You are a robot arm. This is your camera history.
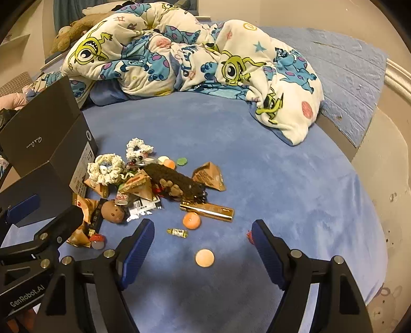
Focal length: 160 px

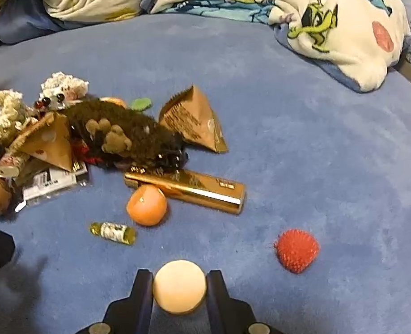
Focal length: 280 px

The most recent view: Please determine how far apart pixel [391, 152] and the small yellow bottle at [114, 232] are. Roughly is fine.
24 centimeters.
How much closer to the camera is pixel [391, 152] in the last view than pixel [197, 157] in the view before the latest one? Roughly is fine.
11 centimeters.
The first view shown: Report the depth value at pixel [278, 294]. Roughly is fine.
14 centimeters.
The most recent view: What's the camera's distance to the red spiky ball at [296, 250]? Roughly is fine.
14 centimeters.
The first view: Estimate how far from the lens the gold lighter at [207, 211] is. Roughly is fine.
23 centimeters.
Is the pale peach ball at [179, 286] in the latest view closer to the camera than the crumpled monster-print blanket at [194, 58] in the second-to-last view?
Yes.
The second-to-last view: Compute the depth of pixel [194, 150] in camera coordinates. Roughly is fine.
35 centimeters.
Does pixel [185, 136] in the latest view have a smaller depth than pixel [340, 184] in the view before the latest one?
Yes.
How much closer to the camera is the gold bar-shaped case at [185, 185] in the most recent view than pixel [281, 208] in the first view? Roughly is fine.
6 centimeters.
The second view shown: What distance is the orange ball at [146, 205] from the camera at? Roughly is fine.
16 centimeters.
